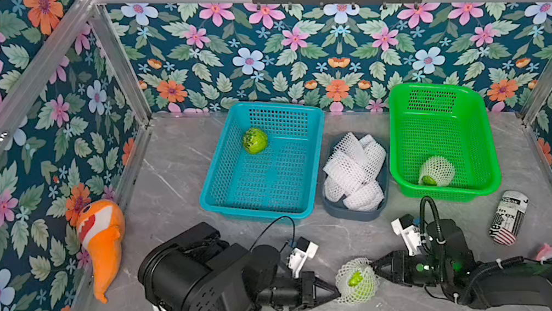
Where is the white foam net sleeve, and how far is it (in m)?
(443, 171), 0.999 m
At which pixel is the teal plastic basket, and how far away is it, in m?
(282, 181), 1.066 m
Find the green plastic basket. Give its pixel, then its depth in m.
(442, 146), 1.137 m
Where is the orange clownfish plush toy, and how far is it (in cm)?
(101, 225), 90.1 cm
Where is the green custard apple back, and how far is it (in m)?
(256, 142), 1.087 m
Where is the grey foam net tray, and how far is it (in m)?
(383, 176), 1.047 m
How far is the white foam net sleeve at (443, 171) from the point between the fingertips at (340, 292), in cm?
39.1
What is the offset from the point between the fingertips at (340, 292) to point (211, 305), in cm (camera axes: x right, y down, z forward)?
-19.2, -9.3, -31.7
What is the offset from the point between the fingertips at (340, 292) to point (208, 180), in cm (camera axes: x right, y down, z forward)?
-30.7, -23.2, 9.7
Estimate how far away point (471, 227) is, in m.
0.992
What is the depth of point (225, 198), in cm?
101.9
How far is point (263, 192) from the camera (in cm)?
104.4
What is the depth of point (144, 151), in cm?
115.7
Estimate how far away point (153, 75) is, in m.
1.147
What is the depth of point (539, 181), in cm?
108.5
